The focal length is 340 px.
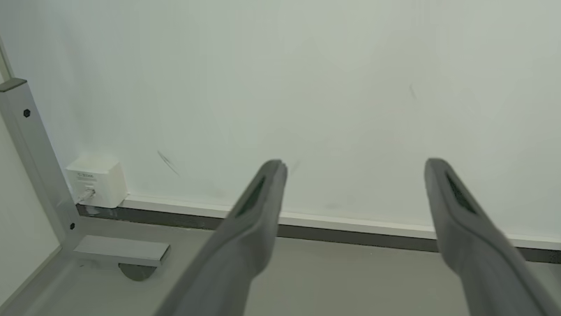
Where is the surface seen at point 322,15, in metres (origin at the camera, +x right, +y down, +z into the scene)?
(0.064, -0.225, 0.523)

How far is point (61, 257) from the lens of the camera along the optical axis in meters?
0.689

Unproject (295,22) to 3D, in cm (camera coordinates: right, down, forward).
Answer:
(2.4, -21.6, 54.0)

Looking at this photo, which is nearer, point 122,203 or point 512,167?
point 512,167

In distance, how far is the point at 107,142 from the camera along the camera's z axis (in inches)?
29.51

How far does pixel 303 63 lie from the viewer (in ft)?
1.874

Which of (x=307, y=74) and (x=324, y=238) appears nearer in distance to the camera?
(x=307, y=74)

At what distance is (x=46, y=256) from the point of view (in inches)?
25.80

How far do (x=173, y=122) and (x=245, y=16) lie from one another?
0.254m

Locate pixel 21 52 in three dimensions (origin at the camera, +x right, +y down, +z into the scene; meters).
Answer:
(-0.462, -0.192, 0.681)

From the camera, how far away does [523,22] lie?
454 millimetres

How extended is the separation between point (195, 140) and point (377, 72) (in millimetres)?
374

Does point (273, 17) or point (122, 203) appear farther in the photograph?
point (122, 203)

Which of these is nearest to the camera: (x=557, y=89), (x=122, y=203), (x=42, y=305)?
(x=557, y=89)

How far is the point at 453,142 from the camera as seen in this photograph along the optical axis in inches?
22.92

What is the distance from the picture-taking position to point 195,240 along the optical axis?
78.5cm

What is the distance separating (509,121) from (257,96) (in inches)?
17.80

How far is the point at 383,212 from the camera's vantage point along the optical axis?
0.701m

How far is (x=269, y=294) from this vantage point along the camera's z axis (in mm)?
669

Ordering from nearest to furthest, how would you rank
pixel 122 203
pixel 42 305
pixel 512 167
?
pixel 512 167 → pixel 42 305 → pixel 122 203

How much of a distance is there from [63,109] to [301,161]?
0.470 meters

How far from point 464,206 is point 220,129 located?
0.621 m

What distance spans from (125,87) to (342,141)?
40.7 centimetres
